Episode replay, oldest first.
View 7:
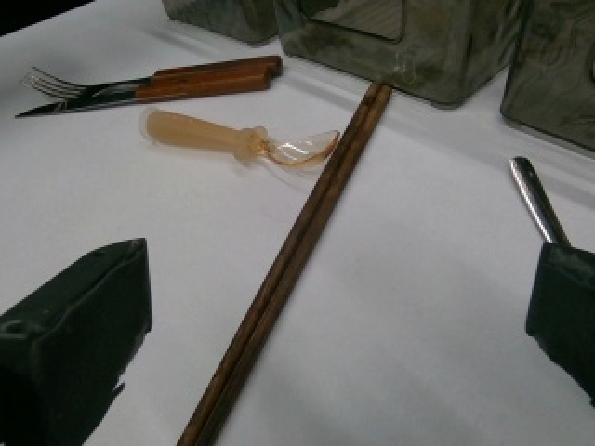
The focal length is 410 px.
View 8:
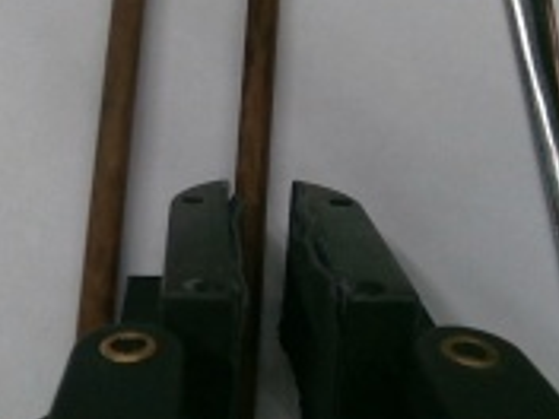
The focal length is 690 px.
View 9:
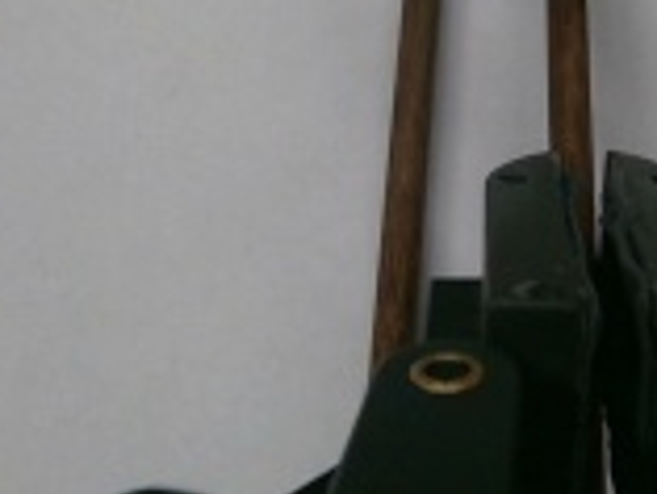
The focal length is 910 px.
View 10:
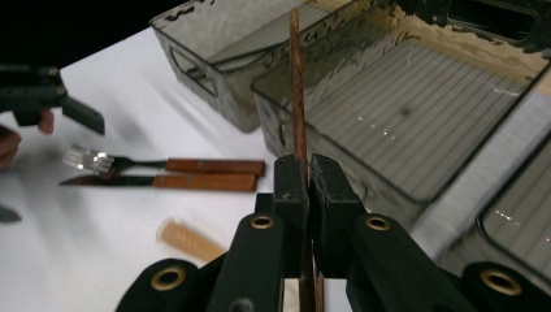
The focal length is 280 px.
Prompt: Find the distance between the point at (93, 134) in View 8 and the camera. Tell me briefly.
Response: Close to 115 millimeters.

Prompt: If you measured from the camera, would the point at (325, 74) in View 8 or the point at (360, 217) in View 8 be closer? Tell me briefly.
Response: Going with the point at (360, 217) in View 8.

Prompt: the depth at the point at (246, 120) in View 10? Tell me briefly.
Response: 281 millimeters.

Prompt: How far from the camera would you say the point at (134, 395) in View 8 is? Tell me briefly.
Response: 61 millimeters or so.

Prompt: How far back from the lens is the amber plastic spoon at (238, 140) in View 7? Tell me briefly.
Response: Around 220 millimeters.

